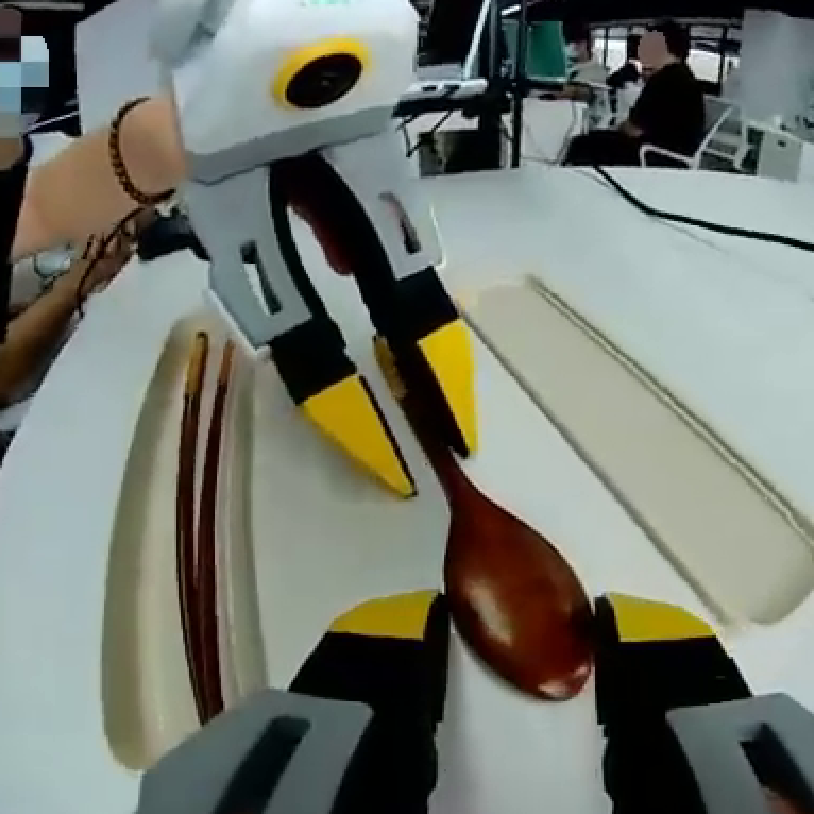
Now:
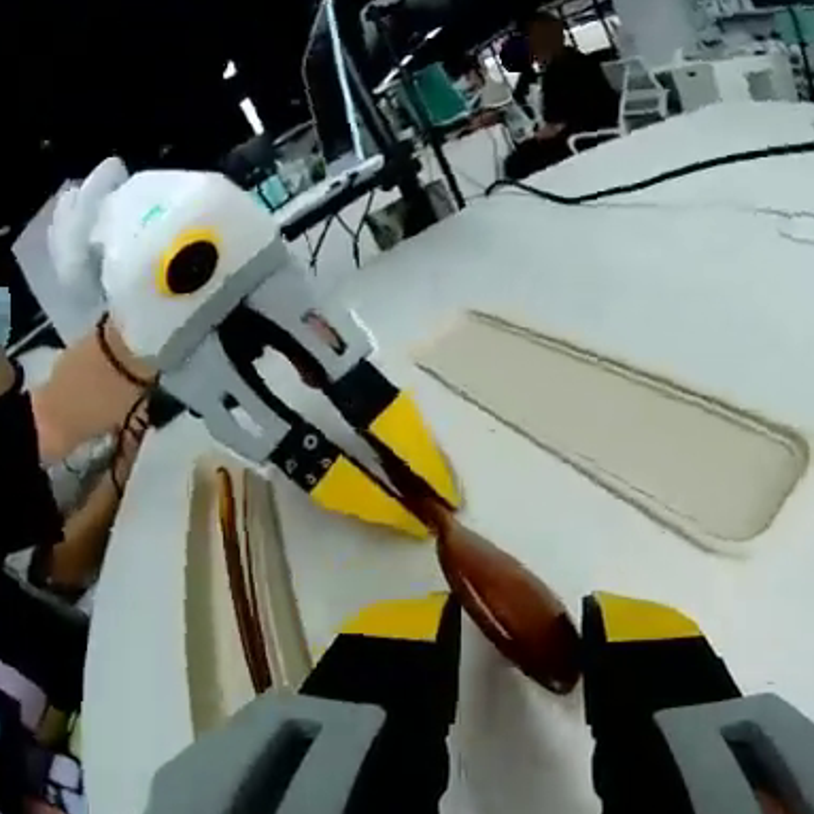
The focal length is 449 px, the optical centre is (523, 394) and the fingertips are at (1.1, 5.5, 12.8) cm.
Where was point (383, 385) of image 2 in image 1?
[445, 303]
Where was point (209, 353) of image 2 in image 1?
[250, 190]
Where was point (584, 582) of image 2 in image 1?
[598, 585]
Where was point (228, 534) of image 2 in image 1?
[189, 410]
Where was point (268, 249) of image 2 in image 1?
[388, 108]
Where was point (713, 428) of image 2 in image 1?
[744, 497]
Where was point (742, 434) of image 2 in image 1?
[770, 516]
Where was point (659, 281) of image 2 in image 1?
[723, 334]
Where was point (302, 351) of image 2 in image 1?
[367, 233]
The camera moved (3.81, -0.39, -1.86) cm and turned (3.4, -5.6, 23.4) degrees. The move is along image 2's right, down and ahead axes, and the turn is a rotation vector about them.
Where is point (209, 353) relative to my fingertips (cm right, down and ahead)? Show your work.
Match in image 1: (250, 190)
Lens distortion: too large to triangulate
Depth ≈ 15.2 cm
Right of the camera ≈ -13.0 cm
Down from the camera ≈ -1.7 cm
From the fingertips = (right, down, depth) - fingertips = (-13.0, -1.7, 15.2) - (1.1, 5.5, 12.8) = (-14.1, -7.2, 2.4) cm
Between the fingers? no
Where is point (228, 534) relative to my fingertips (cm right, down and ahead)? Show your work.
Match in image 1: (189, 410)
Lens distortion: too large to triangulate
Depth ≈ 20.4 cm
Right of the camera ≈ -16.6 cm
Down from the camera ≈ 7.9 cm
From the fingertips = (right, down, depth) - fingertips = (-16.6, 7.9, 20.4) - (1.1, 5.5, 12.8) = (-17.7, 2.4, 7.6) cm
Between the fingers? no
